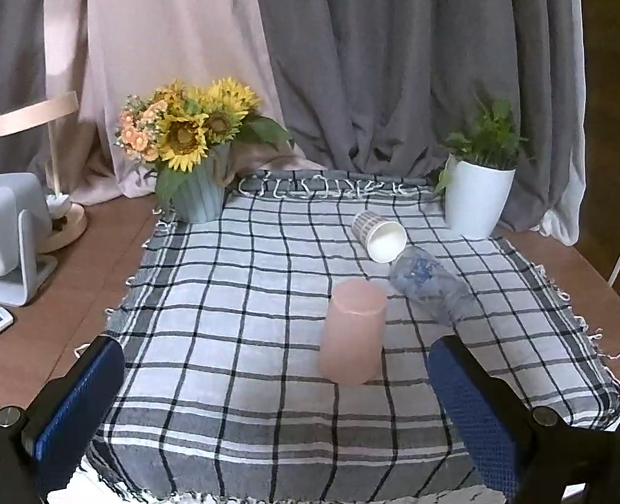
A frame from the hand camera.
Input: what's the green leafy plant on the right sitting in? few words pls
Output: a white pot
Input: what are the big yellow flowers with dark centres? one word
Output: sunflowers
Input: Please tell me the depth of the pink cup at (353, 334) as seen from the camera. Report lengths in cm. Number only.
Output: 36.1
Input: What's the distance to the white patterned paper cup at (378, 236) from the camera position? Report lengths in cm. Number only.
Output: 58.7
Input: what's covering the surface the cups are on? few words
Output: a black and white checked cloth
